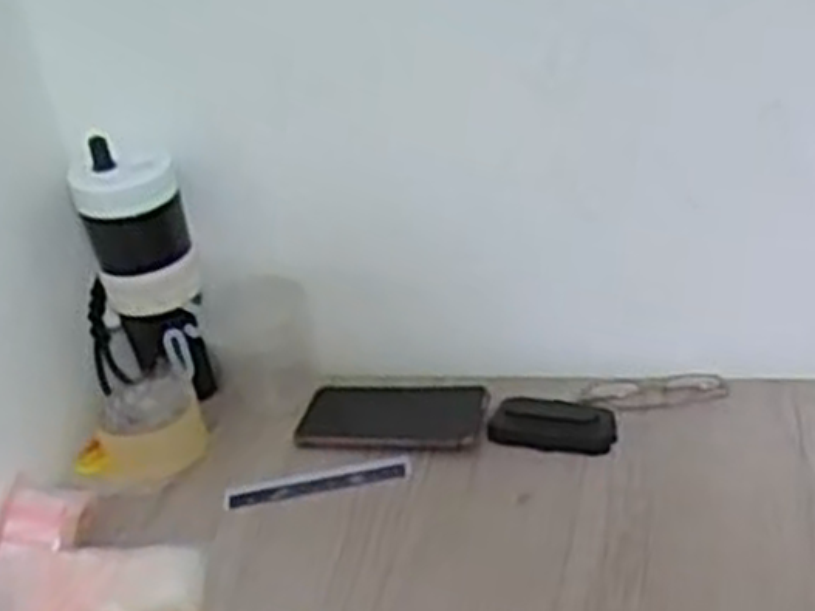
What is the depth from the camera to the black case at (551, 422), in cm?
105.2
